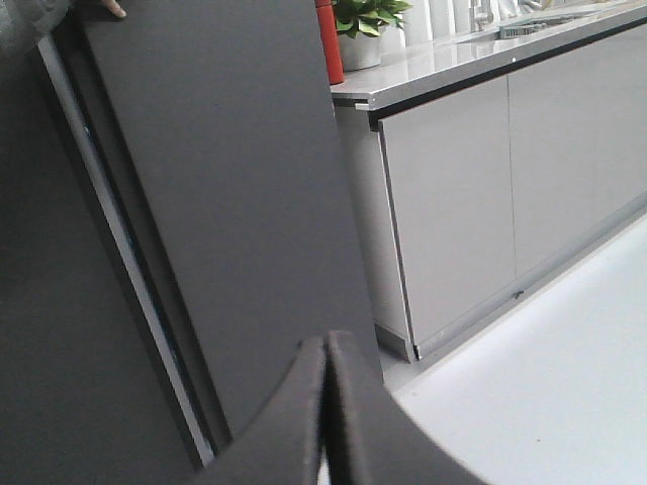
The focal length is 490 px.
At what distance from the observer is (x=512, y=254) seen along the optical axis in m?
1.650

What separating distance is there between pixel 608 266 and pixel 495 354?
0.558m

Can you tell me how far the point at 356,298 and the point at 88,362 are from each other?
1.808 ft

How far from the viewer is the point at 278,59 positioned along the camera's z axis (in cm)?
88.4

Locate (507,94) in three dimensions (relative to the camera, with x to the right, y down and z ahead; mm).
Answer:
(523, -399, 1444)

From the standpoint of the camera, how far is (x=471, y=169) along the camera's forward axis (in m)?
1.430

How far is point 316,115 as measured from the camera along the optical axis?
961 millimetres

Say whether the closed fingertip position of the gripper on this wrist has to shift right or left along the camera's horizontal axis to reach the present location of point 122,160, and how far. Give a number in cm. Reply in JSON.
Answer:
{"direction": "left", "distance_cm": 32.2}

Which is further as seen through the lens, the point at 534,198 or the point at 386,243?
the point at 534,198

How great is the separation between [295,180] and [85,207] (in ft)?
1.225

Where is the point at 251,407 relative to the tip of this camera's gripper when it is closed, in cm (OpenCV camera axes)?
(-15.7, 32.7, 89.8)

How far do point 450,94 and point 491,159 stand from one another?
0.897 ft

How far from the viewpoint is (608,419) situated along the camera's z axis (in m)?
1.065

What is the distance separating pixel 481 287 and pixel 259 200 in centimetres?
93.5

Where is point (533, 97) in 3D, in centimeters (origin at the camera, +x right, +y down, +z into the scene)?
(62.2, -40.7, 150.7)

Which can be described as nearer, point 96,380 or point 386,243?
point 96,380

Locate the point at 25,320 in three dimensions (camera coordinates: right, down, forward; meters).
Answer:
(-0.484, 0.143, 0.801)

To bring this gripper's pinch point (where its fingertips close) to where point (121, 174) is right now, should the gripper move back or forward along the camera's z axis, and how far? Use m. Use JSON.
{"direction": "forward", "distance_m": 0.670}

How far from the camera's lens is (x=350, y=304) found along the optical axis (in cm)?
111.8

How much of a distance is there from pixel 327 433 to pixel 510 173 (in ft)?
5.157

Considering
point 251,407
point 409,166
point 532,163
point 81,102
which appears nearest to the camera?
point 81,102

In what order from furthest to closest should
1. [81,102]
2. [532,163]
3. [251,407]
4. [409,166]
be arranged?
[532,163], [409,166], [251,407], [81,102]

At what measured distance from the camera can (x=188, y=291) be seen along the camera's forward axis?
888 mm

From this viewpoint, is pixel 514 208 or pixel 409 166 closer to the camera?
pixel 409 166

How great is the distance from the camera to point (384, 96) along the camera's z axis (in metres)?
1.179

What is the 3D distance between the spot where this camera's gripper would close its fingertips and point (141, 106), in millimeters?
747

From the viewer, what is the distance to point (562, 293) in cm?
149.4
